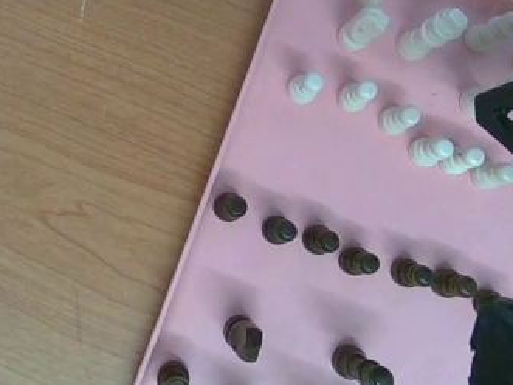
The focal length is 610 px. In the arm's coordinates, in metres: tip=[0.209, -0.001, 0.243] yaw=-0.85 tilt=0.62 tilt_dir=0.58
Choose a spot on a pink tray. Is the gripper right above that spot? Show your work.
Pink tray: at (312, 163)
Going straight down, the gripper lands at: (147, 265)
Gap right in the picture: about 0.090 m
Gap up in the picture: about 0.054 m
Picture right, in the arm's axes = (cos(yaw), sin(yaw)) = (cos(-0.85), sin(-0.85)) = (0.660, -0.751)
Picture up, in the arm's axes = (-sin(yaw), cos(yaw)) = (0.751, 0.660)
Move = gap right * picture right + gap up * picture up = 0.090 * (0.660, -0.751) + 0.054 * (0.751, 0.660) = (0.100, -0.032) m
Goal = tip + move = (0.209, -0.001) + (0.100, -0.032) = (0.309, -0.033) m
Distance to move = sqrt(0.100^2 + (-0.032)^2) = 0.105 m
Lined up (within 0.02 m)? 0.105 >= 0.02, so no
